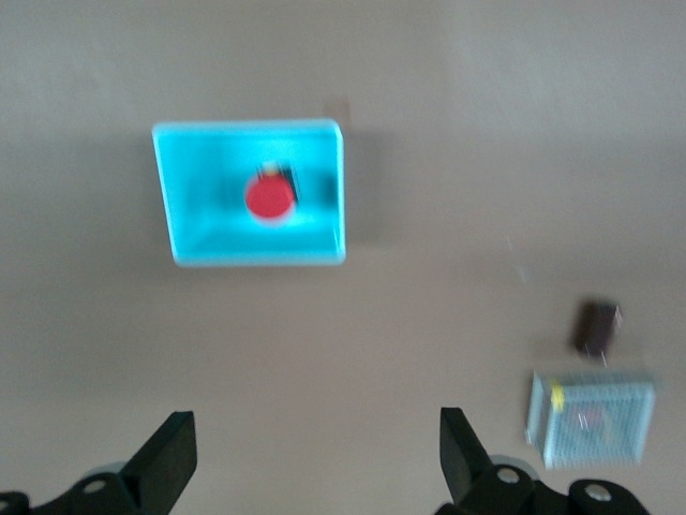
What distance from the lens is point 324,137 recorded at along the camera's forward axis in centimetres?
38.0

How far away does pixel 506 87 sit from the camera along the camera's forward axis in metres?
0.368

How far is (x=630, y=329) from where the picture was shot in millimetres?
456

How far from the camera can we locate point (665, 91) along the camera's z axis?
372 millimetres

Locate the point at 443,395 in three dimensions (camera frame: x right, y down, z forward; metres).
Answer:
(0.113, 0.155, 0.483)

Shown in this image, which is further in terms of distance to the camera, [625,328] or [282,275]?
[625,328]

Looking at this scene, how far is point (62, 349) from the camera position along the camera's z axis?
1.490ft

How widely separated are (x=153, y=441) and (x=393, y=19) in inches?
14.04

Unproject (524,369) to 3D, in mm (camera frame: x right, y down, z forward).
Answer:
(204, 123, 472)

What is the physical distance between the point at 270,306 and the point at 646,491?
1.796 ft

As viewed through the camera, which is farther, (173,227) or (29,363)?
(29,363)

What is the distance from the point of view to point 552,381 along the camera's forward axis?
458 millimetres

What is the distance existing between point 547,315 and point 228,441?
1.304 ft

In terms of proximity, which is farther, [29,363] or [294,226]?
[29,363]

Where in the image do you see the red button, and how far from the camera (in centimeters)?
(269, 197), 32.1 centimeters

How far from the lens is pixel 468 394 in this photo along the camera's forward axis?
483 mm

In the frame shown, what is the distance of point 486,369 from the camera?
18.54 inches

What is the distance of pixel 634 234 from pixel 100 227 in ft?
1.756
